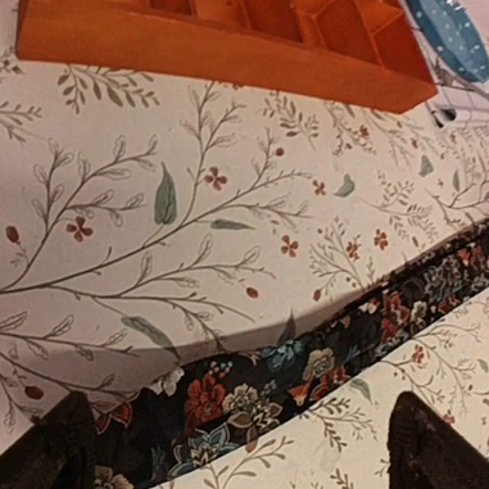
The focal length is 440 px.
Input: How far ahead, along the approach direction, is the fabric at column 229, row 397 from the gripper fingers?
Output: 7.7 cm from the fingertips.
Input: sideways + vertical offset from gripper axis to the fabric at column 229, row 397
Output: Move the gripper 0.7 cm to the left and 9.0 cm down.
